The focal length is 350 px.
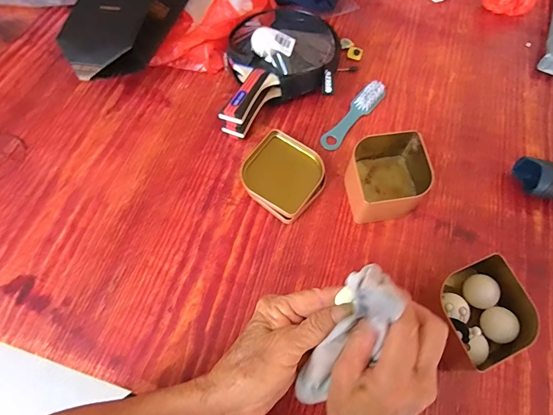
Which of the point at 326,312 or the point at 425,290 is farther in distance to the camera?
the point at 425,290

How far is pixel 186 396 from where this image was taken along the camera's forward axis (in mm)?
252

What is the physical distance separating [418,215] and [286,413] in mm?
289

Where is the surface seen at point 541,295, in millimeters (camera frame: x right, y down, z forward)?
(329, 109, 407)

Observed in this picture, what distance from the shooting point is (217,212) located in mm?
466

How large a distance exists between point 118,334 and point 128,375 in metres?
0.045

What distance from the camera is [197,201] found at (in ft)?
1.553

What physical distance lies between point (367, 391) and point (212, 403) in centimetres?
10.5

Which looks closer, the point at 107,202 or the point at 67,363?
the point at 67,363

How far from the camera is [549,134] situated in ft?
1.688

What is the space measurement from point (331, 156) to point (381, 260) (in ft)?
0.544

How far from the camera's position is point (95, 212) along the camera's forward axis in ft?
1.535

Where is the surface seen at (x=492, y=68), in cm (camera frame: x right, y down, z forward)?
(37.3, -24.0, 57.4)

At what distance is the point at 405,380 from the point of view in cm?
21.5

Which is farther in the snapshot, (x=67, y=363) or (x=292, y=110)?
(x=292, y=110)

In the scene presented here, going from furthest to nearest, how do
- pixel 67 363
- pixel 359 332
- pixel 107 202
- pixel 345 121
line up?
pixel 345 121 → pixel 107 202 → pixel 67 363 → pixel 359 332

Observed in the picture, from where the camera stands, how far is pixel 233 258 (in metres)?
0.439

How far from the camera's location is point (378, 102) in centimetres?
54.0

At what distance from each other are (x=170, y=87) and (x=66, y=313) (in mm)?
340

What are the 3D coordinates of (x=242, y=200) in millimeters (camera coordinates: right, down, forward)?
(-43, -10, 472)

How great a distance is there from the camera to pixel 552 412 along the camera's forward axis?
0.358m

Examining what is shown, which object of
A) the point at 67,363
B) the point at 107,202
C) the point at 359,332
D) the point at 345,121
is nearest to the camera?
the point at 359,332

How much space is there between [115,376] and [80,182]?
24.8 centimetres
